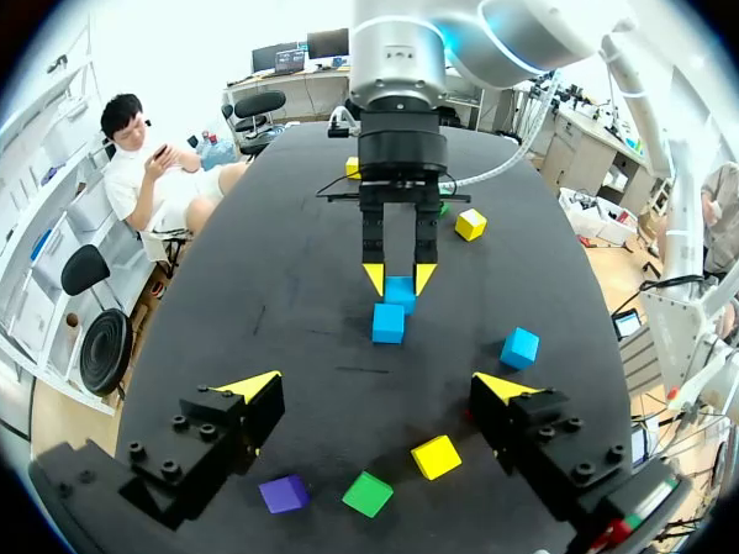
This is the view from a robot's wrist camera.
Q: For this image, determine the depth of the spot at 353,447.
A: 20.2 cm from the camera.
Q: Is it the case that the spot at 198,140 is closer to the camera than the spot at 502,458? Return a boolean.
A: false
Q: What's the depth of the spot at 370,265 in this frame?
A: About 25.3 cm from the camera.
Q: i need the depth for the spot at 569,162
A: 133.0 cm from the camera.
Q: What's the depth to the spot at 464,407?
A: Estimated at 22.1 cm.
